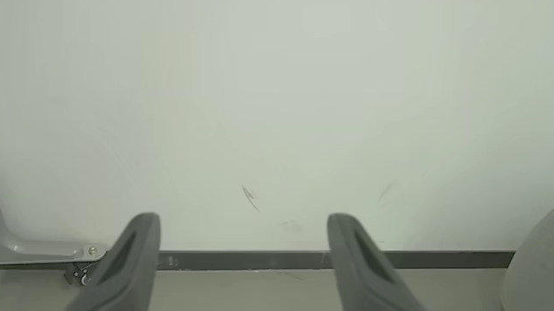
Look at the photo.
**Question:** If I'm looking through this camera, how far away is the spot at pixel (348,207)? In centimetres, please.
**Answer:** It's about 84.6 centimetres away.

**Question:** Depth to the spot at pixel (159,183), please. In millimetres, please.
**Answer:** Roughly 779 millimetres.

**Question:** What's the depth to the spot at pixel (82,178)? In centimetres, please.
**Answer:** Roughly 75.6 centimetres.

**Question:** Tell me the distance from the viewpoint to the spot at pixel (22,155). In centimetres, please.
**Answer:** 72.2 centimetres from the camera.

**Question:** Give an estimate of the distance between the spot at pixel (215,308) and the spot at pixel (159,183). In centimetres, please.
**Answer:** 25.5 centimetres

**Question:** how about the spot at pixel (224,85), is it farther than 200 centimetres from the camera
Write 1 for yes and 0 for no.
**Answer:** 0

